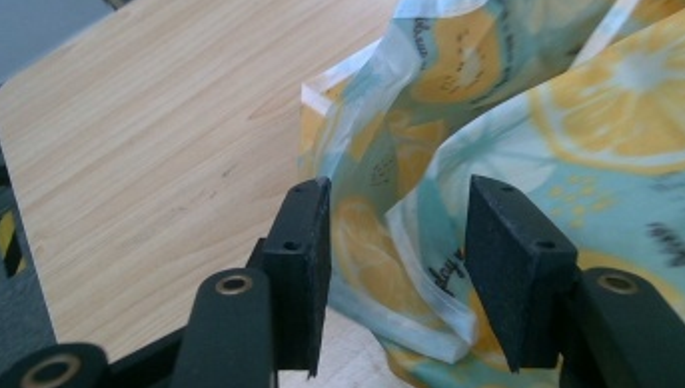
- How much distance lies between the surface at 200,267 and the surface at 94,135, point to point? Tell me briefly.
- Estimated: 13.8cm.
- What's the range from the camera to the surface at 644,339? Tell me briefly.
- 5.6cm, roughly.
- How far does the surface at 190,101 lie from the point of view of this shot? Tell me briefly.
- Its depth is about 29.8cm.
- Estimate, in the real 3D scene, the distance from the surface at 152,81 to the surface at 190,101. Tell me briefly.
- Close to 4.1cm.
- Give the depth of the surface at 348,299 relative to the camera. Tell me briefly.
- Maybe 13.9cm.
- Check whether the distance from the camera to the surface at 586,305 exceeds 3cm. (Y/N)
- Y
